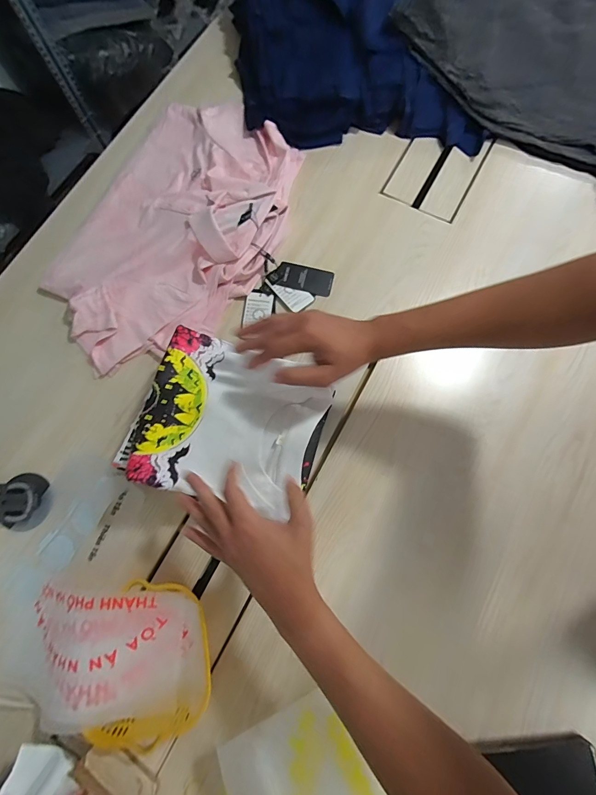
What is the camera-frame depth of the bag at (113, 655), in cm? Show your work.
Edge pixels: (17, 667), (210, 667)
Real size across the line of sight ≈ 25.8 cm
Size in pixels = 210 − 17 = 193 px
Focal length ≈ 370 px
Depth = focal length × real size / size in pixels = 370 × 25.8 / 193 = 49.5 cm
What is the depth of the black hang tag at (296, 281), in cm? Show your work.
Edge pixels: (267, 274), (331, 289)
Real size across the line of sight ≈ 11.8 cm
Size in pixels = √((331 − 267)² + (289 − 274)²) = 66 px
Depth = focal length × real size / size in pixels = 370 × 11.8 / 66 = 66.2 cm
